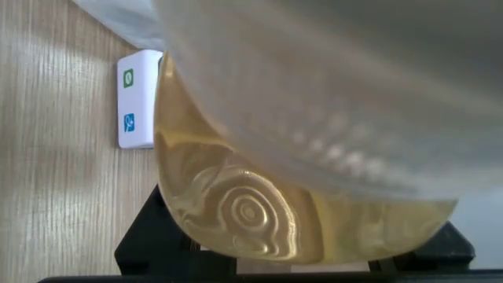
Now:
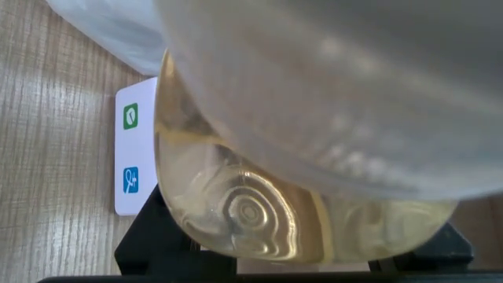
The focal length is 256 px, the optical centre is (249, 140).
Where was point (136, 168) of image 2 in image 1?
[132, 114]
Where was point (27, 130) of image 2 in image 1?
[58, 85]
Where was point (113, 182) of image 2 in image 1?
[117, 125]
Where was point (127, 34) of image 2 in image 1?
[124, 18]
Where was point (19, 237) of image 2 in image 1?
[57, 154]
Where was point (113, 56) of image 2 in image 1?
[115, 34]
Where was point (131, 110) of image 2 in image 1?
[129, 73]
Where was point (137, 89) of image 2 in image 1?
[133, 59]
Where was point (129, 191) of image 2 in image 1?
[128, 130]
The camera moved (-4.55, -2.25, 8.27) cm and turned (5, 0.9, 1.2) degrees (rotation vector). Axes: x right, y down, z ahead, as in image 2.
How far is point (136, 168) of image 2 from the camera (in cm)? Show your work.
Same point in image 1: (132, 114)
Lens distortion: small
Corrected for the turn = (132, 114) rotated by (-5, -0.9, -1.2) degrees = (127, 139)
Disparity in y = 139 - 168 = -29 px
Pixels from centre = 139 - 140 = -1 px
Depth = (focal length · move down - pixels from centre · move ahead) / disparity = (256 · (-2.25) - (-1) · 8.27) / (-29) = (-576 - (-8.27)) / (-29) = -567.73 / (-29) = 19.6 cm
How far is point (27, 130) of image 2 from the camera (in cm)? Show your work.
Same point in image 1: (58, 85)
Lens distortion: small
Corrected for the turn = (58, 85) rotated by (-5, -0.9, -1.2) degrees = (54, 112)
Disparity in x = 54 - 27 = 27 px
Pixels from centre = 54 - 249 = -195 px
Depth = (focal length · move right - pixels from centre · move ahead) / disparity = (256 · (-4.55) - (-195) · 8.27) / 27 = (-1164.8 - (-1612.65)) / 27 = 447.85 / 27 = 16.6 cm
